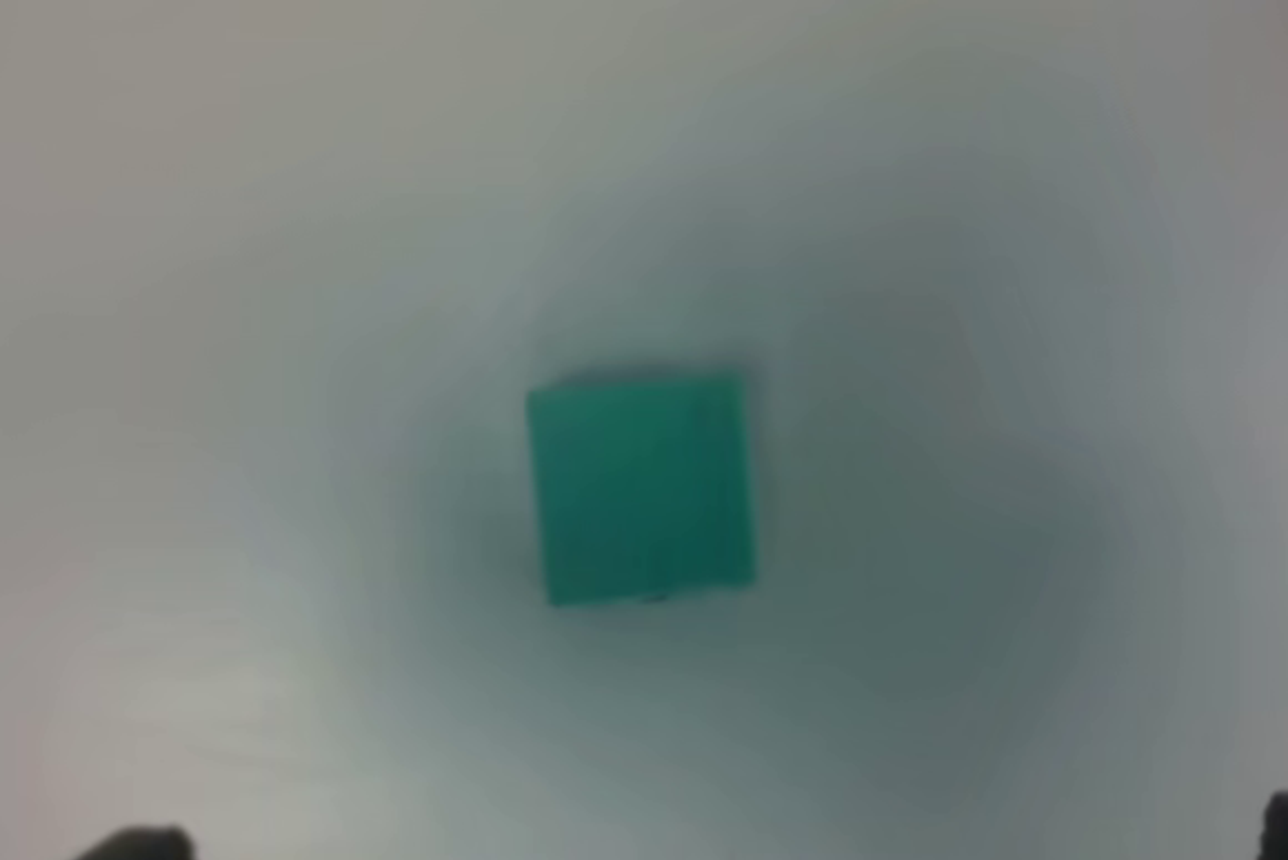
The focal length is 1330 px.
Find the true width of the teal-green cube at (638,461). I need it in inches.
1.6

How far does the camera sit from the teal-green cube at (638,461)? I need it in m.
0.251

